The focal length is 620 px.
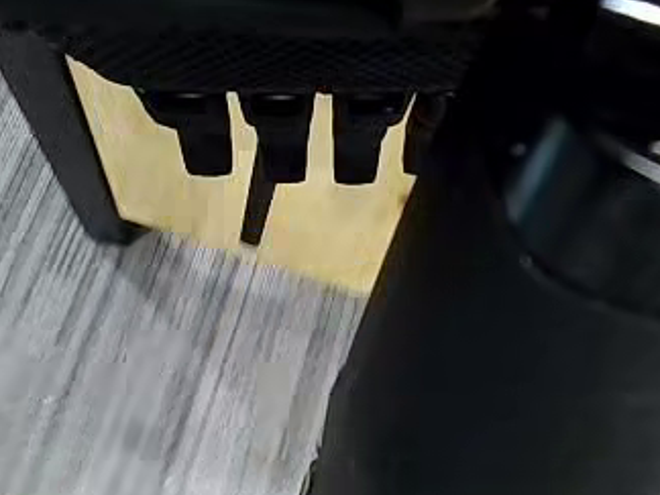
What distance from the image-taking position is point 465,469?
6.1 centimetres

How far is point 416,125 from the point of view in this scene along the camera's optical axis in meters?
0.13

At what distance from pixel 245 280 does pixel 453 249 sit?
0.56 m

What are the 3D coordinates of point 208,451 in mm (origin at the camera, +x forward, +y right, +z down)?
(558, -111, 185)

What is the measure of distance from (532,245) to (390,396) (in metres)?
0.03

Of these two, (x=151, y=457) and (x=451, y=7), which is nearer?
(x=451, y=7)

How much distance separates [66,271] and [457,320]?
595 millimetres

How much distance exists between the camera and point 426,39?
63mm

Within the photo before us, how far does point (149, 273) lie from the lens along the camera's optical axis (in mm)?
600

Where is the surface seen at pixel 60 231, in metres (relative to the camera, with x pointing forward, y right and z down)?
(0.601, -0.264, -0.016)

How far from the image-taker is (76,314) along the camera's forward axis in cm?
57.8

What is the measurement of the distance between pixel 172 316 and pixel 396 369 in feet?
1.81

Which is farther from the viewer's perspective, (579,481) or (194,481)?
(194,481)

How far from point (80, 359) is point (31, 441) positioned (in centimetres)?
7.9

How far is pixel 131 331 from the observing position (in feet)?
1.91

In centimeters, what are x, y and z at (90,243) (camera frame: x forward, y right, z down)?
(60.1, -23.5, -0.4)

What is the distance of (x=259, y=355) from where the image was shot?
591 mm

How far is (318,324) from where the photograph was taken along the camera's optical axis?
0.61m

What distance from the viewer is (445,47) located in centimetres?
6.6
